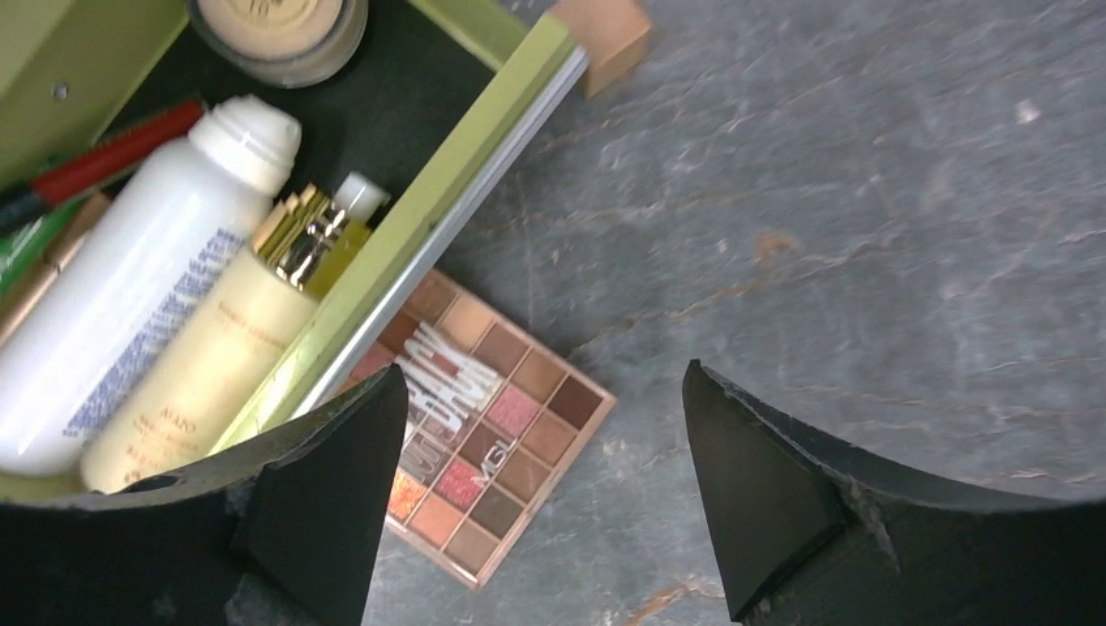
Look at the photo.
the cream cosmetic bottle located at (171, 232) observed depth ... 19.2 centimetres.
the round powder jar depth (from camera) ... 20.4 centimetres.
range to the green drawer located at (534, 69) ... 17.8 centimetres.
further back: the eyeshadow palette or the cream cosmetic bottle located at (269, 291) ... The eyeshadow palette.
